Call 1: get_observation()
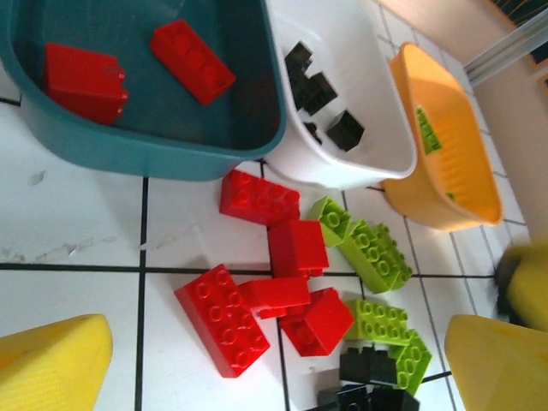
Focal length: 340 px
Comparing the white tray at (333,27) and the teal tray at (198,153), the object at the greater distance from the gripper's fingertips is the white tray.
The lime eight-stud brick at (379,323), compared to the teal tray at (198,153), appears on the right side in the image.
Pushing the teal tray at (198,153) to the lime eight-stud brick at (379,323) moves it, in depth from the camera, farther
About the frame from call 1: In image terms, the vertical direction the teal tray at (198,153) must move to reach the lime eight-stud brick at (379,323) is down.
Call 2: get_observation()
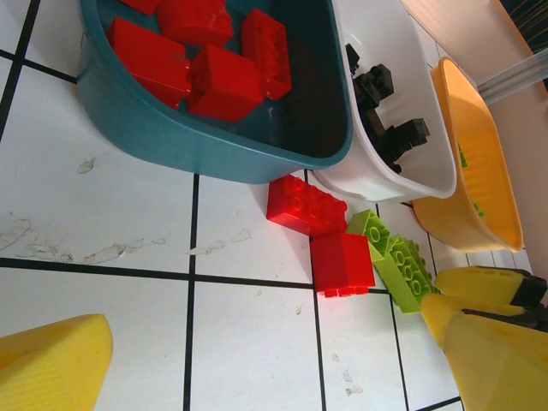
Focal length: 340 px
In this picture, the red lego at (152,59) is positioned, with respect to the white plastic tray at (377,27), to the left.
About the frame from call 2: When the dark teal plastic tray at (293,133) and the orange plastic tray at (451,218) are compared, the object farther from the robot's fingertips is the orange plastic tray.
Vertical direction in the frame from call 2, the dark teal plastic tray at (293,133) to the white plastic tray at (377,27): up.
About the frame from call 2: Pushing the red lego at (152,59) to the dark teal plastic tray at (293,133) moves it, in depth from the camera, farther
